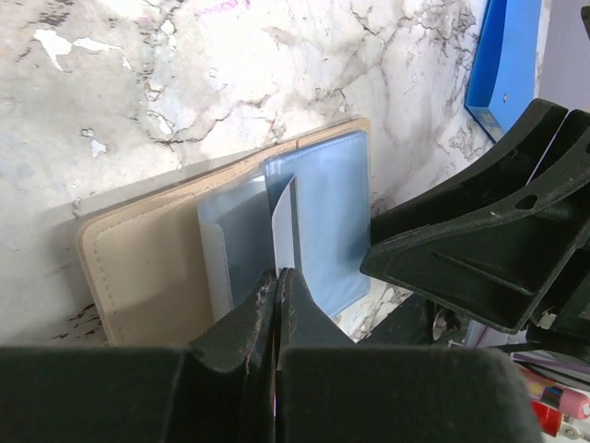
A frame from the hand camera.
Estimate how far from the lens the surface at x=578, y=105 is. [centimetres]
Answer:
55.1 cm
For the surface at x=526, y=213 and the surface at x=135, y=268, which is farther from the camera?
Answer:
The surface at x=526, y=213
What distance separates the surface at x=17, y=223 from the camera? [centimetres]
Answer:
10.4 cm
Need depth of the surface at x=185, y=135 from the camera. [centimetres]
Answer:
13.7 cm
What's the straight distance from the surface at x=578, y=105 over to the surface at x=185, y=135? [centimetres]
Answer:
61.6 cm
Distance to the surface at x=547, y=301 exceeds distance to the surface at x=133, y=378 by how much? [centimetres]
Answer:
15.7 cm
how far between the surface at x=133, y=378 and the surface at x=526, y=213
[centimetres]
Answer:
17.5 cm
